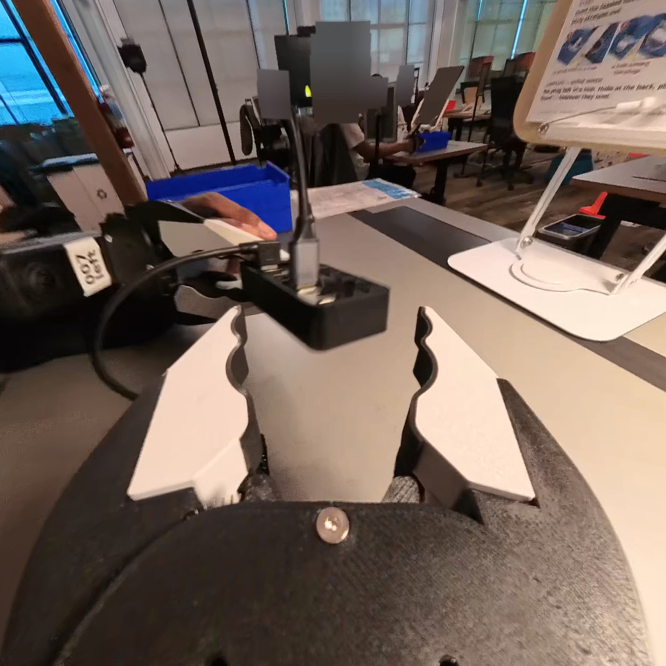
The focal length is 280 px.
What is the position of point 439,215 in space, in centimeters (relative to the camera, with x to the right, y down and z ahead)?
(22.7, -25.1, 59.6)

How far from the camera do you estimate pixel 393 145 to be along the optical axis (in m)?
2.217

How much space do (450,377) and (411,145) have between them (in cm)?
270.0

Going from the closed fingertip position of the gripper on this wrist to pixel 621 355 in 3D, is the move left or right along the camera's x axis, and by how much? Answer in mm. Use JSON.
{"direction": "right", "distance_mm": 282}

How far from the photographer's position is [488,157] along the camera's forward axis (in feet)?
14.862

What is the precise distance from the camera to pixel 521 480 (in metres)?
0.063

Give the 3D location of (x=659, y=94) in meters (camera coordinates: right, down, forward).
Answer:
(0.318, -0.232, 0.272)

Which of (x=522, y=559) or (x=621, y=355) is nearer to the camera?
(x=522, y=559)

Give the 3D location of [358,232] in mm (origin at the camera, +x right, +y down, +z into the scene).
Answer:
(50, -202, 560)

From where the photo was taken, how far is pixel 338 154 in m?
1.987

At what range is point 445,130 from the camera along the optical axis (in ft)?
16.071

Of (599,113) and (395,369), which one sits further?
(599,113)

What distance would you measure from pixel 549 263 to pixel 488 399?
1.357 feet

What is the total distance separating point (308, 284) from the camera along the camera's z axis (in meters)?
0.144

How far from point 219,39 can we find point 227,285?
7073 mm

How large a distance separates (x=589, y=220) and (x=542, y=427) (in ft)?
7.775

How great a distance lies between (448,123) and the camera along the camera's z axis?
482.7 centimetres

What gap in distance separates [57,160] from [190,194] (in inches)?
149.64

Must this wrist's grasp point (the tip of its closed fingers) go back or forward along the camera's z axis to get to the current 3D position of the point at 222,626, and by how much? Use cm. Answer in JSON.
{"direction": "back", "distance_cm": 11.4}

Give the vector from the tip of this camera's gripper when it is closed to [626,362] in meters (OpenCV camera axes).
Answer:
(0.281, 0.042, 0.112)

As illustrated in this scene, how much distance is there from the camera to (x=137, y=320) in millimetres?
336

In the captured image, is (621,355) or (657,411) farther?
(621,355)

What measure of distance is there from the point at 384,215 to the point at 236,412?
0.627m

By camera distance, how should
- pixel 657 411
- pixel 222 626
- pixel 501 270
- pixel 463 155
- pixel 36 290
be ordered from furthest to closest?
1. pixel 463 155
2. pixel 501 270
3. pixel 657 411
4. pixel 36 290
5. pixel 222 626

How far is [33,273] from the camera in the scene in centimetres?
17.2

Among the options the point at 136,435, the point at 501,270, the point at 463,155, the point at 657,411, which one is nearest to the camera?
the point at 136,435

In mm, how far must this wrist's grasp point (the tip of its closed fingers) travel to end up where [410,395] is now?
145
